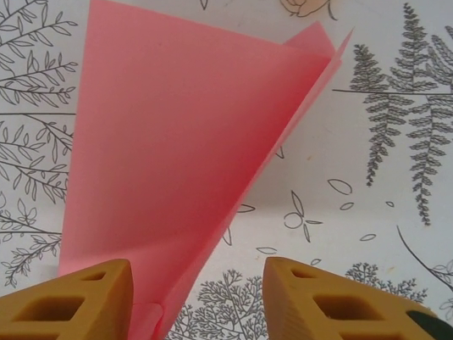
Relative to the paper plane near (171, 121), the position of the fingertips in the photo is lower.
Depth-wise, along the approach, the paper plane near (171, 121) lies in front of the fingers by 3.4 cm.
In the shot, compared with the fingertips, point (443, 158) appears higher.
